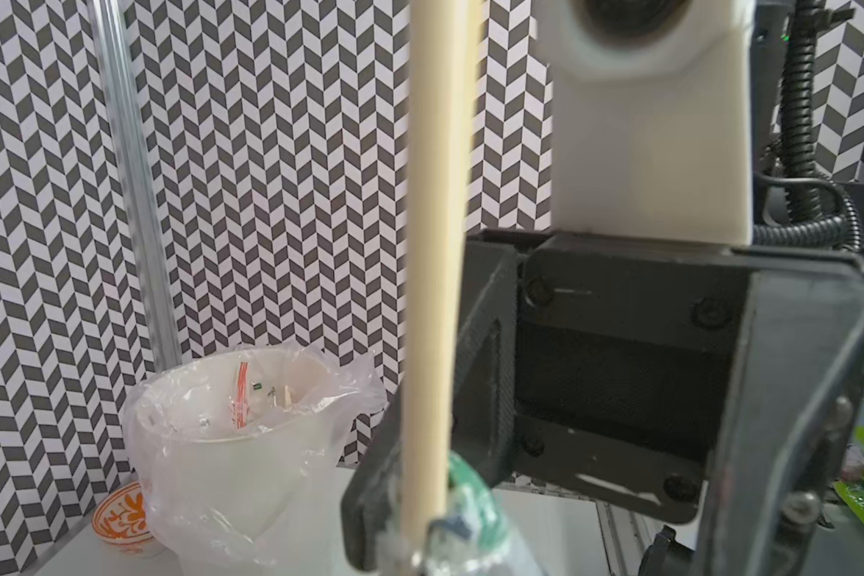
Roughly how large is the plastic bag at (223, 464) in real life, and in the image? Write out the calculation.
Physical span ≈ 18.8 cm
Opposite edges: (141, 487), (350, 430)
Apparent span = √((350 − 141)² + (487 − 430)²) = 217 px
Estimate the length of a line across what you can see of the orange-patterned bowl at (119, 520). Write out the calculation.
Physical span ≈ 8.1 cm
Opposite edges: (111, 494), (135, 555)
Apparent span = √((135 − 111)² + (555 − 494)²) = 66 px
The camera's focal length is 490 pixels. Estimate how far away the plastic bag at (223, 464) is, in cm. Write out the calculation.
Depth = focal length × physical span ÷ apparent span = 490 × 18.8 ÷ 217 = 42.5 cm
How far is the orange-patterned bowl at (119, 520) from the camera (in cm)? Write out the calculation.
Depth = focal length × physical span ÷ apparent span = 490 × 8.1 ÷ 66 = 60.1 cm
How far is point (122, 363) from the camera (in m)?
0.743
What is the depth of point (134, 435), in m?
0.444
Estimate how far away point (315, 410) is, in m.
0.449
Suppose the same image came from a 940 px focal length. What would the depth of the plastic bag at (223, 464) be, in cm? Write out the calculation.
Depth = focal length × physical span ÷ apparent span = 940 × 18.8 ÷ 217 = 81.4 cm
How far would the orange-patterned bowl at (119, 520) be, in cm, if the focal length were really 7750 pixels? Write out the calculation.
Depth = focal length × physical span ÷ apparent span = 7750 × 8.1 ÷ 66 = 951.1 cm
